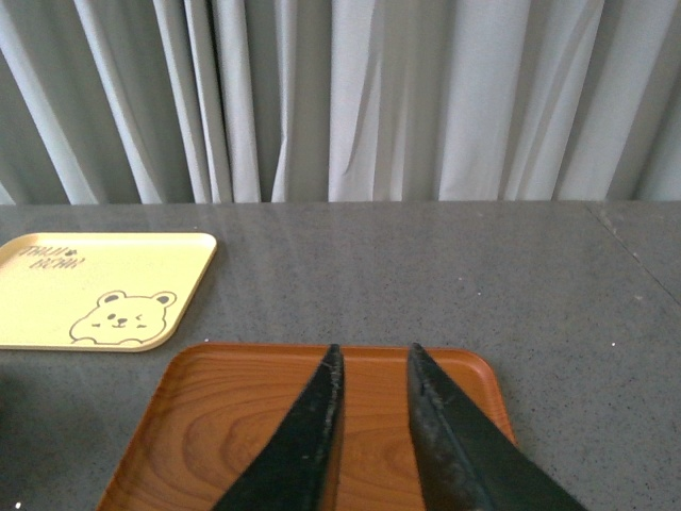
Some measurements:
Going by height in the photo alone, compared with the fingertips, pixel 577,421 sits lower.
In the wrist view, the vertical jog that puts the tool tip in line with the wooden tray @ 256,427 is 22.7 cm down.
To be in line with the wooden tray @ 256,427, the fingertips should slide 7.8 cm left.
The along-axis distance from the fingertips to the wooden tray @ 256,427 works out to 15.9 cm.
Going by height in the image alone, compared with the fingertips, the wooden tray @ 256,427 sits lower.
